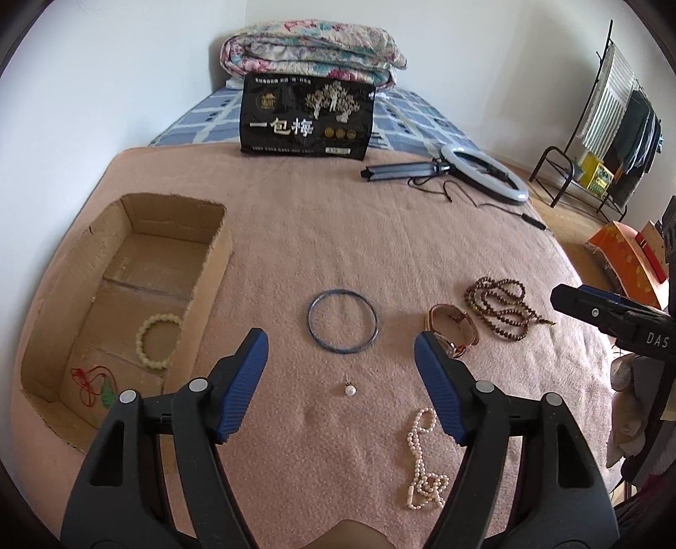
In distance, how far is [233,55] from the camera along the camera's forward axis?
68.3 centimetres

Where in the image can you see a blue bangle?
(342, 321)

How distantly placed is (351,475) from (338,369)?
0.097 m

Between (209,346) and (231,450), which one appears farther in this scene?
(209,346)

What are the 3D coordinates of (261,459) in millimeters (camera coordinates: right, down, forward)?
(-61, 151, 156)

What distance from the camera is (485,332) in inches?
10.24

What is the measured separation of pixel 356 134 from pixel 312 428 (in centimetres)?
44.6

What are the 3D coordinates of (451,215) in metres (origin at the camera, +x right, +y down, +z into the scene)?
(0.188, -0.085, 0.400)

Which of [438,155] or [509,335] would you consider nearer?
[509,335]

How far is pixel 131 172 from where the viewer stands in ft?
1.137

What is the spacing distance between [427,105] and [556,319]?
3.809 feet

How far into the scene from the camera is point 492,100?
4.241ft

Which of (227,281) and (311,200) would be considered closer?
(227,281)

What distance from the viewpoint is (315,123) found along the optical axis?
40.8 centimetres

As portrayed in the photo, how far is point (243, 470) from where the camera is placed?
146 millimetres

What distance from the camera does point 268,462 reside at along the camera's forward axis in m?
0.155

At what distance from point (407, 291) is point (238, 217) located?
0.232 meters

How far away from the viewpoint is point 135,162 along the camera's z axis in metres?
0.363
